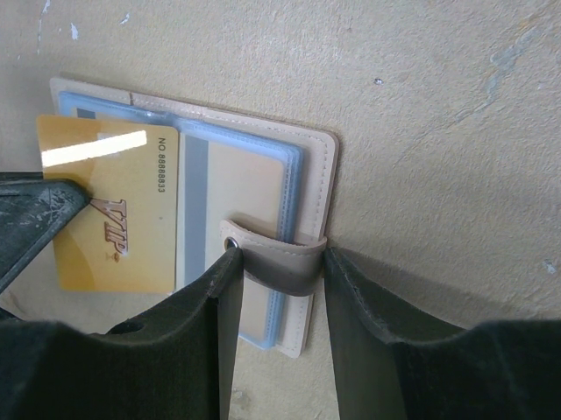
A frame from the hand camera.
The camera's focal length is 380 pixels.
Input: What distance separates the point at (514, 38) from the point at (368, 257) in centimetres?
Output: 8.3
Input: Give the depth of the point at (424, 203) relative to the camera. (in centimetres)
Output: 12.8
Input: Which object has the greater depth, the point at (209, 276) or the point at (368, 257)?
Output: point at (368, 257)
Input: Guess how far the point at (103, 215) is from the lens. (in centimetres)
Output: 17.2
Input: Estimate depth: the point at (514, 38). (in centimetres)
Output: 10.2
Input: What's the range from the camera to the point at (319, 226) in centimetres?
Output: 14.7
